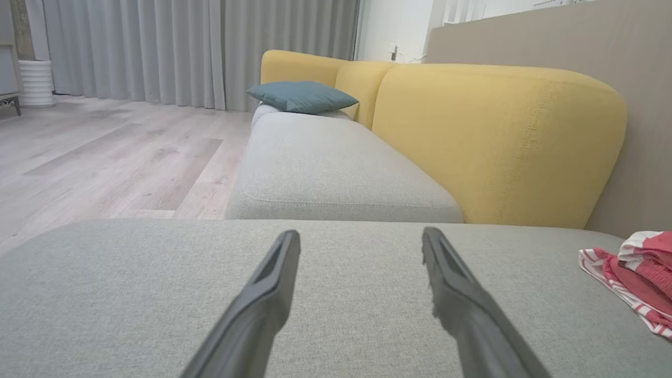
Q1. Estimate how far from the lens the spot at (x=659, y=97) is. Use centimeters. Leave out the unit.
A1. 64

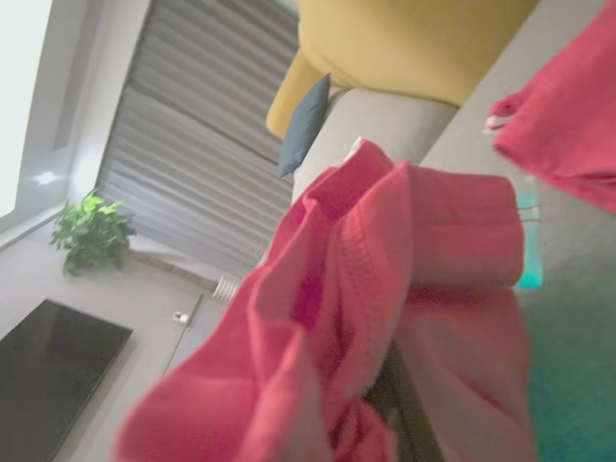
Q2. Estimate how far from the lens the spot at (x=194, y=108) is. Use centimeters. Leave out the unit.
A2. 367

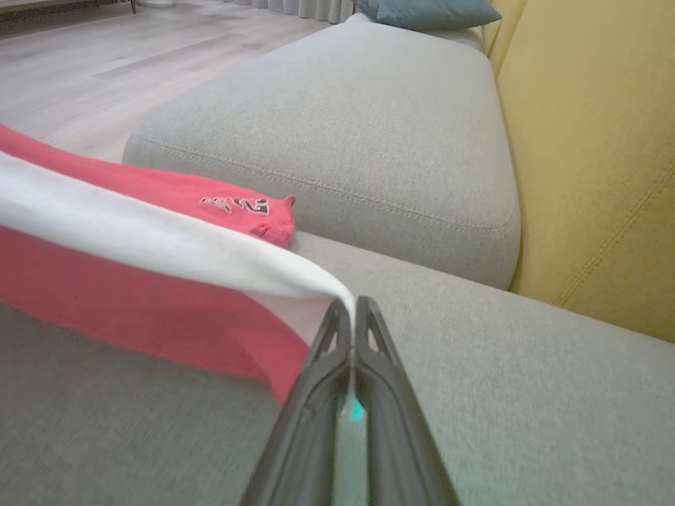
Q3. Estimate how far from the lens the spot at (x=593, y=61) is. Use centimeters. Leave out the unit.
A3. 44

